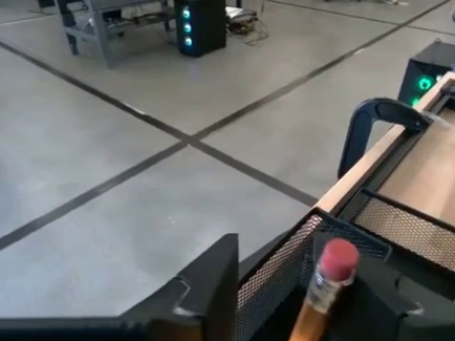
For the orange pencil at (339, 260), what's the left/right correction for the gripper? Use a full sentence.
Lining my fingers up with the orange pencil at (339, 260) takes a sideways move of 0.5 in to the right.

